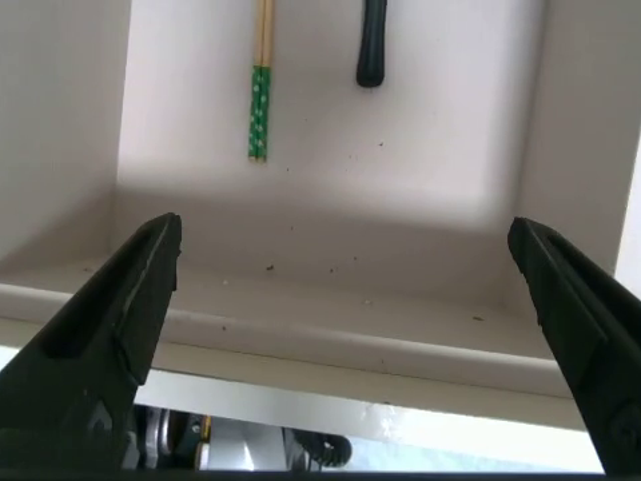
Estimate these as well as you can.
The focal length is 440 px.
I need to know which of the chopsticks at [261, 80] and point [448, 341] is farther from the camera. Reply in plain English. Probably the chopsticks at [261, 80].
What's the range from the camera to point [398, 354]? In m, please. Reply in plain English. That's 0.223 m.
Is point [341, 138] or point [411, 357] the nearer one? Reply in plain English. Going with point [411, 357].
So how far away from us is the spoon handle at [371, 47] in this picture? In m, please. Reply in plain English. About 0.341 m.
